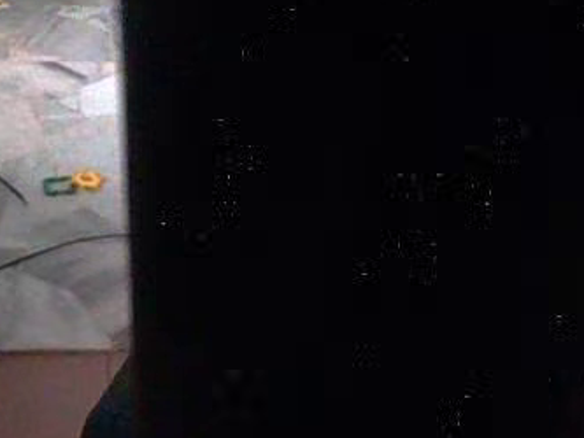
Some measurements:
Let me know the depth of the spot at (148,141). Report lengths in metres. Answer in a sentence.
Along the camera's viewing axis, the spot at (148,141) is 0.054 m out.
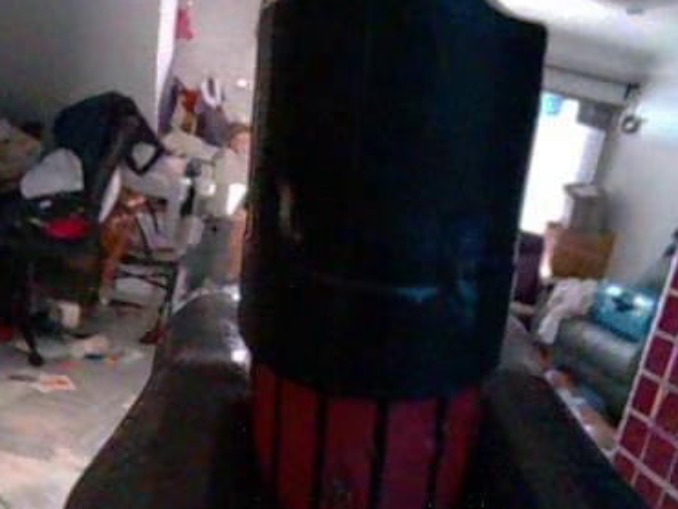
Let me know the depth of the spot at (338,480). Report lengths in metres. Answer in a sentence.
Along the camera's viewing axis, the spot at (338,480) is 0.062 m out.
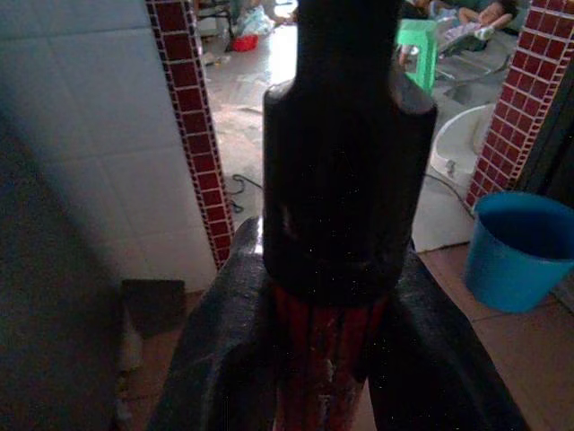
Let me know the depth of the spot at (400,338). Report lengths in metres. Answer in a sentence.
Along the camera's viewing axis, the spot at (400,338) is 0.060 m out.
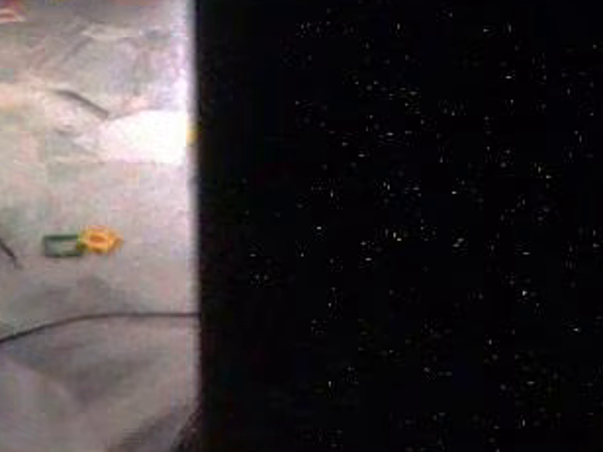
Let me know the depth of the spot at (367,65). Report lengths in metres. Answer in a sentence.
Along the camera's viewing axis, the spot at (367,65) is 0.046 m out.
